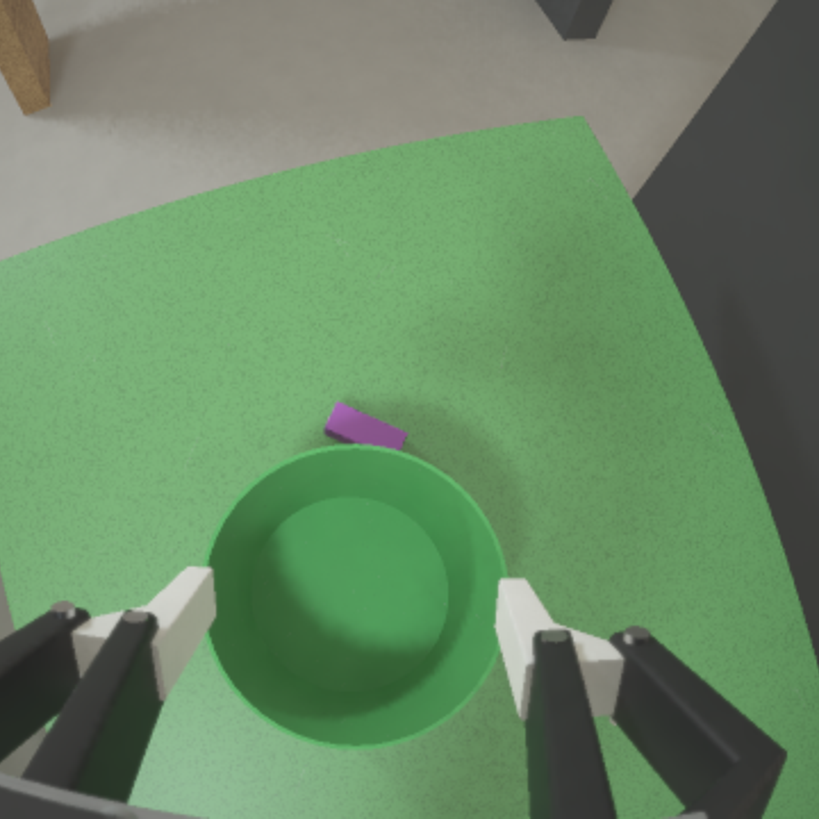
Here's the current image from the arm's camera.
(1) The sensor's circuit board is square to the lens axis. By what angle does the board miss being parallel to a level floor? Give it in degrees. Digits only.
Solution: 17
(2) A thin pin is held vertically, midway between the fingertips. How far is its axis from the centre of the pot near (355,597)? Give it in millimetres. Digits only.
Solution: 8
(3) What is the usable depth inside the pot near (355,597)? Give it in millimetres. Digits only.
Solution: 96
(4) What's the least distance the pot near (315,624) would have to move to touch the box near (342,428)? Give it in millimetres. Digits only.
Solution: 22
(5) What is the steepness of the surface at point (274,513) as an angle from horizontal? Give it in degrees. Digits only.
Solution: 82
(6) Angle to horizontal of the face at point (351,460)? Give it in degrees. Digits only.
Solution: 82
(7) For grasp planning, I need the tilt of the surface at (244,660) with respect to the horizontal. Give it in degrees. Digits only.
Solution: 83
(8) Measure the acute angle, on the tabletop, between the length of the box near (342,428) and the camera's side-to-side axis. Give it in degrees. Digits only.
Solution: 23
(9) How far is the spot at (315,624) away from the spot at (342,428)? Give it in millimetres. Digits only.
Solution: 130
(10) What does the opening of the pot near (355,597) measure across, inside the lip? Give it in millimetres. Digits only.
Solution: 156
